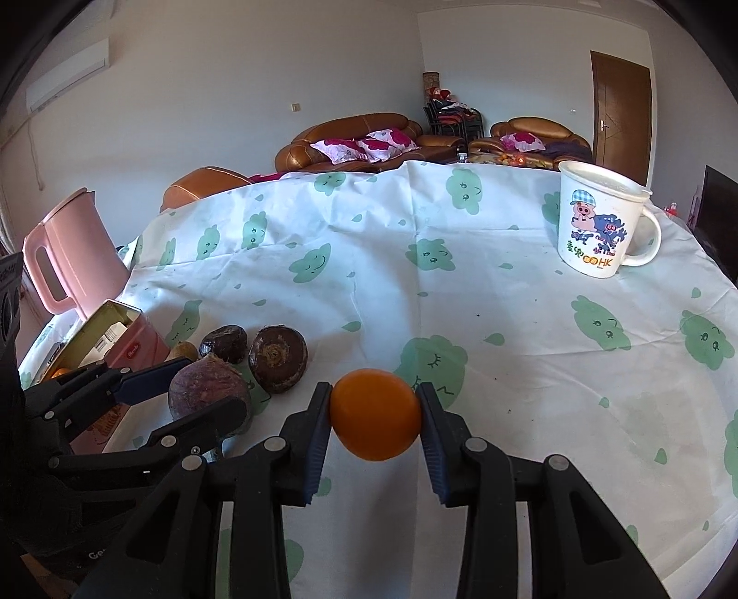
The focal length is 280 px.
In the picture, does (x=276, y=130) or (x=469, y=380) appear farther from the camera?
(x=276, y=130)

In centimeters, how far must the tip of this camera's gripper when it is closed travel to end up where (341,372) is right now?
5.3

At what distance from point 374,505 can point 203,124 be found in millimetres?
2735

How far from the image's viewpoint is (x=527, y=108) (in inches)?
103.62

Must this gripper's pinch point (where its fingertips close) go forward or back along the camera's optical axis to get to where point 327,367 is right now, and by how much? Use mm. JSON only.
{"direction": "forward", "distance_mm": 54}

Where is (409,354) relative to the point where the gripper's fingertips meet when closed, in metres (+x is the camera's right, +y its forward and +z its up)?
(0.021, 0.039, 0.015)

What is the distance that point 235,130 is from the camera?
1911 millimetres

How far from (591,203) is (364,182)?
0.261 metres

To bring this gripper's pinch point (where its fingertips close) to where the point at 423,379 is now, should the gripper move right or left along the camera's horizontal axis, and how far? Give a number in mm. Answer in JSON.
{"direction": "right", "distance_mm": 27}

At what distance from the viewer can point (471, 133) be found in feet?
10.320

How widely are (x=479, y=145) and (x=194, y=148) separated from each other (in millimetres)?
2987

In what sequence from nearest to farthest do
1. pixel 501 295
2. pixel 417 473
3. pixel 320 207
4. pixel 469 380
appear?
pixel 417 473 → pixel 469 380 → pixel 501 295 → pixel 320 207

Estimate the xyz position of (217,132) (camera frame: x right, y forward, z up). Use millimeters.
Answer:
(-1350, 1803, 1617)

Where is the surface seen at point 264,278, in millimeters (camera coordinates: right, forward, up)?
(-114, 282, 41)

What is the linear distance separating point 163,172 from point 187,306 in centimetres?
233.1

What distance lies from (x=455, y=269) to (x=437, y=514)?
0.198 m

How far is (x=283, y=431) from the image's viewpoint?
3.38 inches

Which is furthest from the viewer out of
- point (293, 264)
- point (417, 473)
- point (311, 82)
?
point (311, 82)

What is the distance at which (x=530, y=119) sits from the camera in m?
2.550

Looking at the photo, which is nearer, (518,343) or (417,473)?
(417,473)

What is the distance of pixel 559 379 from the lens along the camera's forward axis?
0.146m

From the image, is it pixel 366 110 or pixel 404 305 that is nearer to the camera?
pixel 404 305

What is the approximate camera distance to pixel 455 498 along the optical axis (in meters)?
0.062

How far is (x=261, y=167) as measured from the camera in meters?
2.274

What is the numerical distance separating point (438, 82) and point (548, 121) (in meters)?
1.851

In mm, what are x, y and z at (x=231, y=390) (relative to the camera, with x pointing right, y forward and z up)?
(-75, 134, -39)

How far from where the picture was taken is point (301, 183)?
1.145 feet
